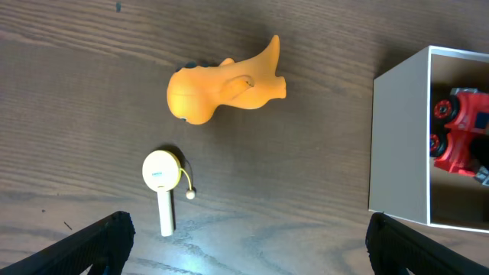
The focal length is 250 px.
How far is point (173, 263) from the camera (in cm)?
30.2
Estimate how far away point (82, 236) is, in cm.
7.3
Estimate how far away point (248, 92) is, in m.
0.277
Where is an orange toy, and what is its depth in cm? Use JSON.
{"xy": [241, 84], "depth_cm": 26.1}
